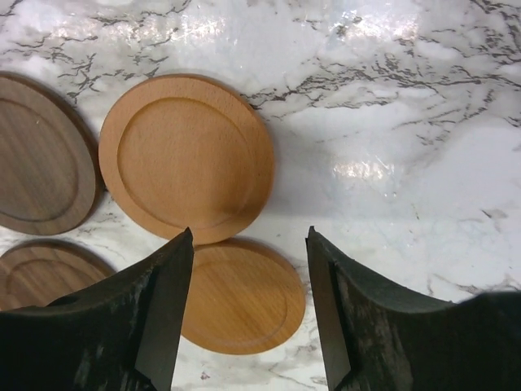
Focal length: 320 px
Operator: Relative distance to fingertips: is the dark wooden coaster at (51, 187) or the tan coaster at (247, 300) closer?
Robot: The tan coaster.
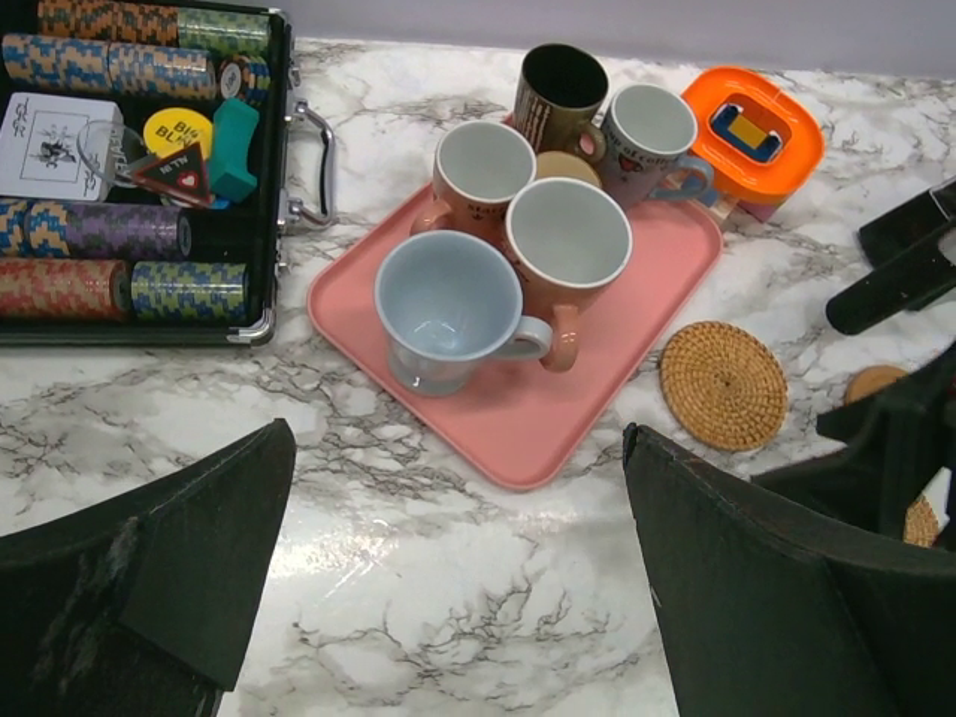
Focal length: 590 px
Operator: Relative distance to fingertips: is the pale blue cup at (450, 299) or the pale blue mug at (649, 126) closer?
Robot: The pale blue cup.
